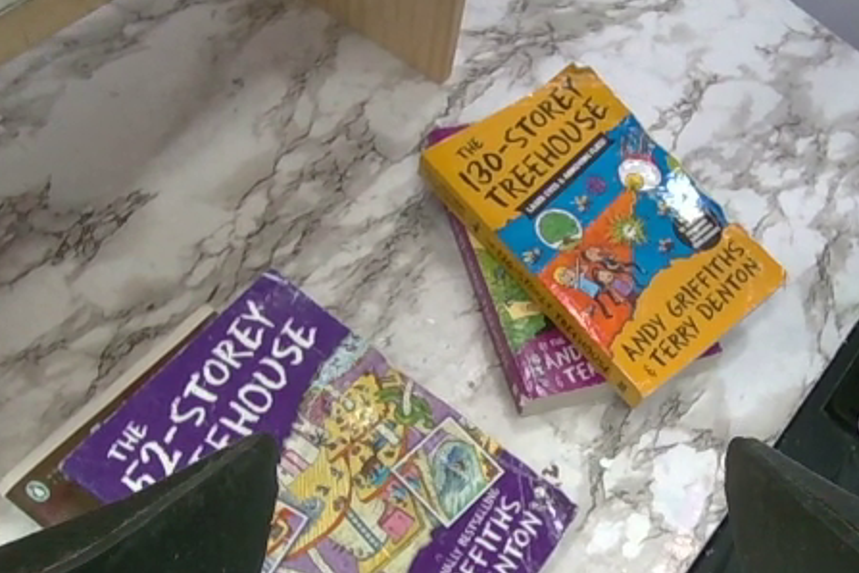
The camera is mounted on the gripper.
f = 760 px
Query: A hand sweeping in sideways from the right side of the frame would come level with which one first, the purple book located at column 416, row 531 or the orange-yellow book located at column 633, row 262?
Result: the orange-yellow book
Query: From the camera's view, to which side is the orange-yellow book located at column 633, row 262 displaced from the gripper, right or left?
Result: right
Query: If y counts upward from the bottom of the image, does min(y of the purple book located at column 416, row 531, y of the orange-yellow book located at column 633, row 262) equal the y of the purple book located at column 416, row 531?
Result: yes
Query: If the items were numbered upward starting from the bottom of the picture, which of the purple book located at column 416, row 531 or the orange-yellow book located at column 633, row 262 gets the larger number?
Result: the orange-yellow book
